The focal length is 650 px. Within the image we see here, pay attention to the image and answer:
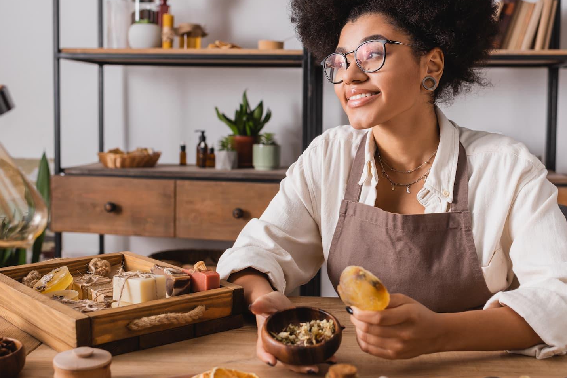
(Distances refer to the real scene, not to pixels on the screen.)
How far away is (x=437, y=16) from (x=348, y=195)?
1.66ft

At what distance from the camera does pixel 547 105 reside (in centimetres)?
316

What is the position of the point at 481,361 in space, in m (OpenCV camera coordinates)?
(0.35, 0.31, 1.15)

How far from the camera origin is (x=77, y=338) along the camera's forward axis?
3.63ft

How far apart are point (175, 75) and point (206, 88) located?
184 mm

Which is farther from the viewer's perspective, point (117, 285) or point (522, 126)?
point (522, 126)

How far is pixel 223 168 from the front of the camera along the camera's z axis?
3.11m

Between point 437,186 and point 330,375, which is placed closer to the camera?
point 330,375

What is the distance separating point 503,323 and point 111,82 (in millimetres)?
2800

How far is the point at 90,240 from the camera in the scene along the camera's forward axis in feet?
11.9

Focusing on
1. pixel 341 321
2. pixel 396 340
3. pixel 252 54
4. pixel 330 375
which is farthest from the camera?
pixel 252 54

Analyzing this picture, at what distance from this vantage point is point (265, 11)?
3.34 meters

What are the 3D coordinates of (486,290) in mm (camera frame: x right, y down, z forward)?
(473, 236, 1499)

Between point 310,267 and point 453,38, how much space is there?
0.70 meters

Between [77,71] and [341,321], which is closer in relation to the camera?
[341,321]

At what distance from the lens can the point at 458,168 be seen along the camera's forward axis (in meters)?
1.57

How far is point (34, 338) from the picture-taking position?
4.05ft

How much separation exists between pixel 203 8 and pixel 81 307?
247cm

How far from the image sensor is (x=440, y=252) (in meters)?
1.50

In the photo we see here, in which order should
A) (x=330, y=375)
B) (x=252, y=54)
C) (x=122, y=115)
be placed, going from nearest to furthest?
(x=330, y=375)
(x=252, y=54)
(x=122, y=115)

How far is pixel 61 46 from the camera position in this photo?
3.47 metres

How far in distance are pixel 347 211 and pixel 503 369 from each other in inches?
24.6

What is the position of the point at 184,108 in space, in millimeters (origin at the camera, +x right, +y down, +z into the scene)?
(-529, -430, 3455)
